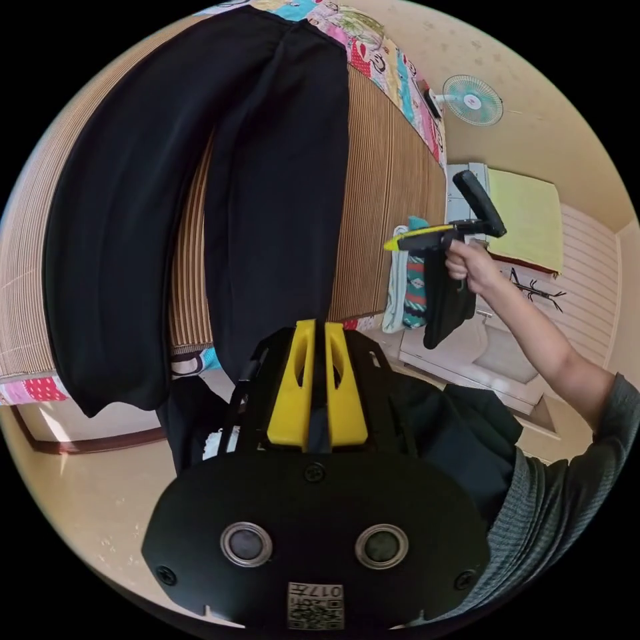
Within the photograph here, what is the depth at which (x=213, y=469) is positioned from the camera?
43 millimetres

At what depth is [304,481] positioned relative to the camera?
4.3 cm

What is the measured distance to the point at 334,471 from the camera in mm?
46

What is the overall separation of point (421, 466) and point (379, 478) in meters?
0.015

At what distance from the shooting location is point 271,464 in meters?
0.047

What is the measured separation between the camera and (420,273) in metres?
0.459

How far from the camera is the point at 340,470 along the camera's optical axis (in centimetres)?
4.6

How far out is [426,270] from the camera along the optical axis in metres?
0.449

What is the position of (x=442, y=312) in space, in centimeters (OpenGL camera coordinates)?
(32.0, 3.7, -45.0)

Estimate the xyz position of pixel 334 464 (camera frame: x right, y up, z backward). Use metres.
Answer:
(0.003, -0.042, -0.048)

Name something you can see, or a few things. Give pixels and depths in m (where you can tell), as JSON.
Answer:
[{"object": "black pants", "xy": [267, 200]}, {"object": "fan", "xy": [472, 100]}, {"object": "dark garment", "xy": [447, 307], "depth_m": 0.438}, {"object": "yellow cover", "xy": [527, 213]}]

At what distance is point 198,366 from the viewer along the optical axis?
212 millimetres
